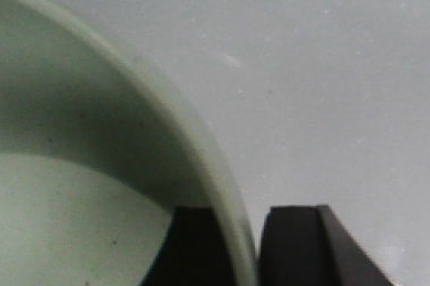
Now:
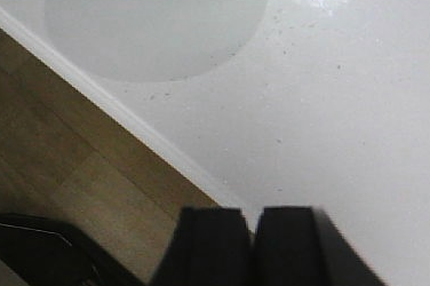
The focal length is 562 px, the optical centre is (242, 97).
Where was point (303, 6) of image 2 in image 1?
out of view
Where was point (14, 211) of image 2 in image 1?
hidden
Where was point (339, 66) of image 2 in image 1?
out of view
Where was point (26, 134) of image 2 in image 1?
hidden
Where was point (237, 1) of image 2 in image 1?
out of view
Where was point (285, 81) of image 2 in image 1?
out of view
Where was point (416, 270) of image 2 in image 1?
out of view
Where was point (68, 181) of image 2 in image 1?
hidden
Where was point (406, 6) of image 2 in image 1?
out of view
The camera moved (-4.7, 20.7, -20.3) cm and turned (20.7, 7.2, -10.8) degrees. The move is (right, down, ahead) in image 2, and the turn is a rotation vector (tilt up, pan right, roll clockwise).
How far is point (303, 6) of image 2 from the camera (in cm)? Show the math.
Same point in image 1: out of view, so can't triangulate
Depth: about 36.6 cm
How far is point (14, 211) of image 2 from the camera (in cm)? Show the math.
Same point in image 1: hidden, so can't triangulate
Depth: about 118.5 cm
